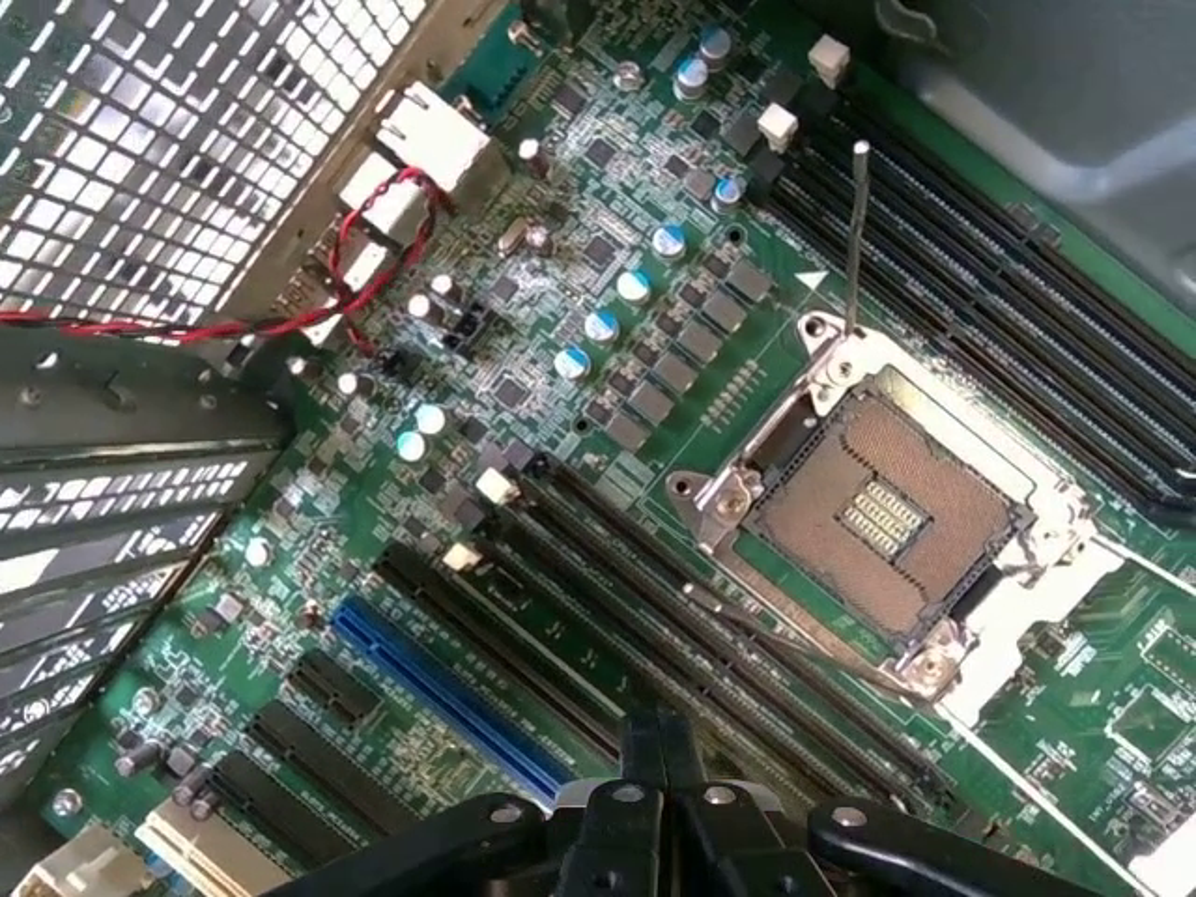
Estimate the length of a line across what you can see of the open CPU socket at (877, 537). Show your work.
True size ≈ 7.8 cm
Endpoints: (799, 629), (986, 410)
Size in pixels = √((986 − 799)² + (629 − 410)²) = 288 px
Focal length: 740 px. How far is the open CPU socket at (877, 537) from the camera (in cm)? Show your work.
Distance from the camera = focal length × true size / size in pixels = 740 × 7.8 / 288 = 20.0 cm
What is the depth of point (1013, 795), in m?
0.202
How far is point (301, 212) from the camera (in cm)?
17.8
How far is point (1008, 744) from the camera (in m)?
0.202
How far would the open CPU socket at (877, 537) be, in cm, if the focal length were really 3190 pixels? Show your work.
Distance from the camera = focal length × true size / size in pixels = 3190 × 7.8 / 288 = 86.4 cm
